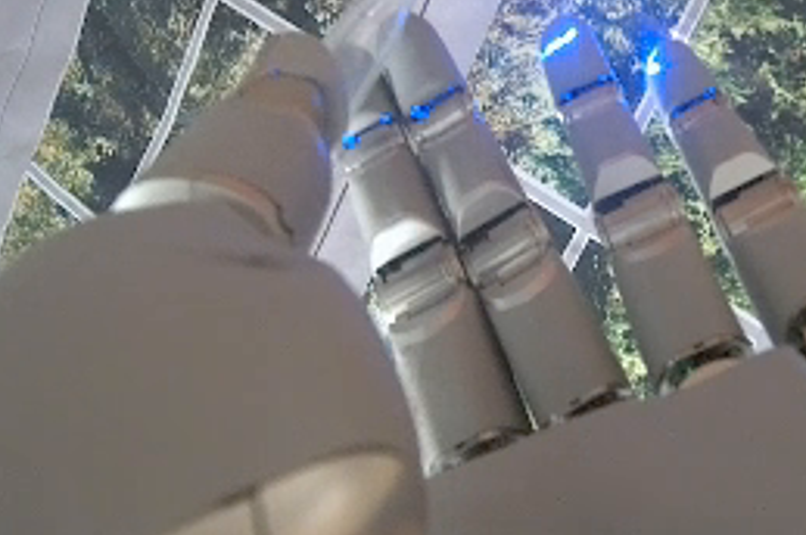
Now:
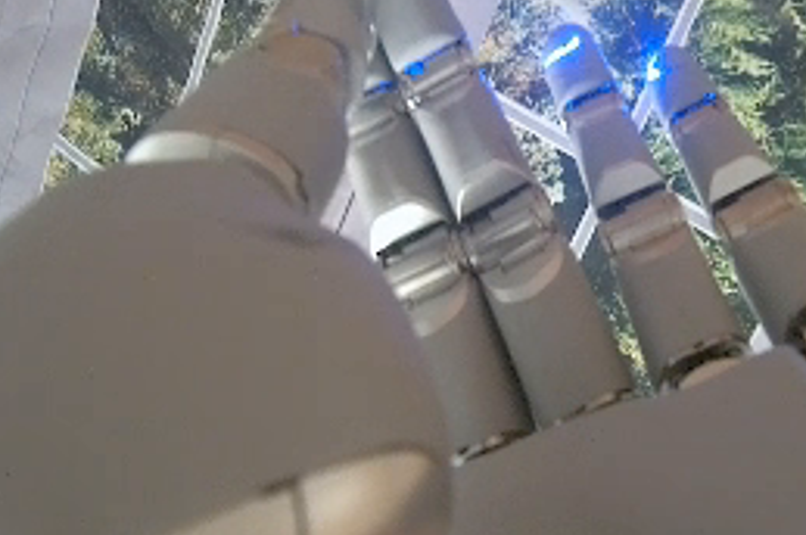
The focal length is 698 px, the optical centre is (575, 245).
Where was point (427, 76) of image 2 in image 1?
moved
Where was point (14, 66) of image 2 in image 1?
out of view
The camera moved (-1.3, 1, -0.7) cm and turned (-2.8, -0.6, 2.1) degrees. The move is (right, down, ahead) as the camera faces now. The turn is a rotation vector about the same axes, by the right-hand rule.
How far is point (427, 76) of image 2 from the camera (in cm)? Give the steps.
Same point in image 1: it moved, so can't triangulate
Depth by eye: about 13.8 cm
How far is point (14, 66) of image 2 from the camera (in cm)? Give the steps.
Same point in image 1: out of view, so can't triangulate
Depth by eye: about 59.1 cm
